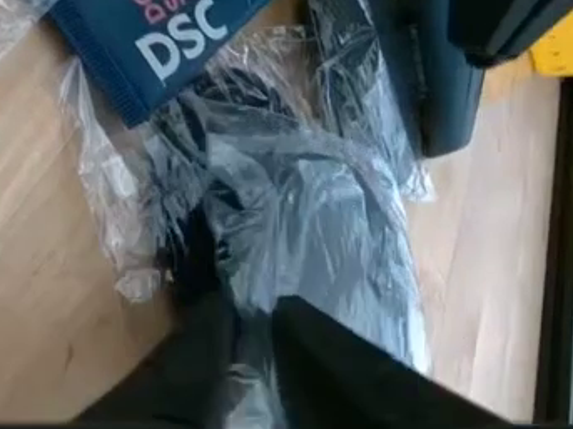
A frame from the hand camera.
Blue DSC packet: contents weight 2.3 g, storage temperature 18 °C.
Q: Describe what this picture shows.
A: Dark items in clear plastic wrapping lie on a light wooden surface, with a dark blue packet marked DSC at the top left and dark gripper fingers at the bottom.
Q: Find the distance between pixel 491,234 and the camera. (Unit: centimeters) A rough figure will do. Number only.
A: 34
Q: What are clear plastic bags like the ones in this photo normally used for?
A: They are normally used to hold and protect items while keeping them visible.
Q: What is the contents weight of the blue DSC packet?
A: 2.3 g
Q: What depth does the camera see pixel 37,408 at? (Unit: centimeters) A rough figure will do. Number only.
A: 9
Q: Tell me the distance between the camera and pixel 45,102. (Unit: centimeters) A rough figure will do. Number only.
A: 10
Q: What's the depth to the point near 301,192? (Unit: centimeters) A rough figure will do. Number only.
A: 14
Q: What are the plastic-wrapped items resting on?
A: A light wooden surface
